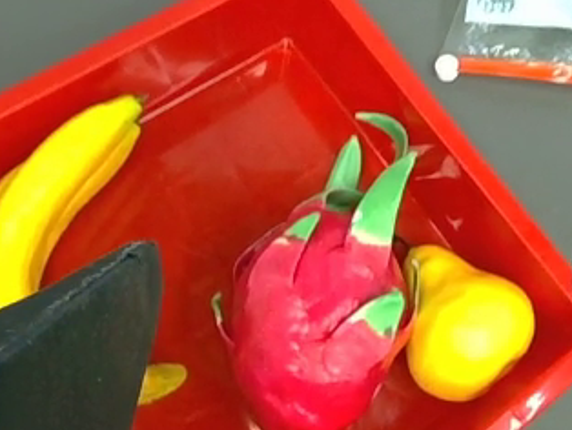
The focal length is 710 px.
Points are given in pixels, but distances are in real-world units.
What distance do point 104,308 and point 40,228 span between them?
0.269 m

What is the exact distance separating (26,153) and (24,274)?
78mm

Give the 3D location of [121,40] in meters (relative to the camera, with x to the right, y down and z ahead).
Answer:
(-0.090, -0.096, 0.395)

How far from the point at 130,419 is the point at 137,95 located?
293 millimetres

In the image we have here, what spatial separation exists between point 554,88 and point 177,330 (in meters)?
0.308

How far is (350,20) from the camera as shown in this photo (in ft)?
1.339

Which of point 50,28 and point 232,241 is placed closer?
point 232,241

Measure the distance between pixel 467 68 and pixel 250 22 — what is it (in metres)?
0.154

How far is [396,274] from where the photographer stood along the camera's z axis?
0.361 metres

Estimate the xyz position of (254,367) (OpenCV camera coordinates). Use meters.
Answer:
(-0.014, 0.072, 0.348)

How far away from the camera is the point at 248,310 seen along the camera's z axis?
0.351 metres

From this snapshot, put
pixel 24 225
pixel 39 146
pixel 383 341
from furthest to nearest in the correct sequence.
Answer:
pixel 39 146 → pixel 24 225 → pixel 383 341

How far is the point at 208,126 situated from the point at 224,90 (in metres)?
0.028

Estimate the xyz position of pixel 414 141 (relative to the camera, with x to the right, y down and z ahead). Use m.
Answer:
(0.076, -0.044, 0.415)

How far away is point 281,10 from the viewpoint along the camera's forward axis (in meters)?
0.445

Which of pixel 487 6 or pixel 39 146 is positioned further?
pixel 487 6

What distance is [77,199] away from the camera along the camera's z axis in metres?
0.396

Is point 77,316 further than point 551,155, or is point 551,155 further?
point 551,155

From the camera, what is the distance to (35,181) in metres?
0.373

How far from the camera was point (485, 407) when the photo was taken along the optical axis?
0.370 metres

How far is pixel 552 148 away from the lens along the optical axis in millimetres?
479

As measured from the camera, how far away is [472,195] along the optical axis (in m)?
0.393

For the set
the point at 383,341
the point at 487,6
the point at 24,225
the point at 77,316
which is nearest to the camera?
the point at 77,316
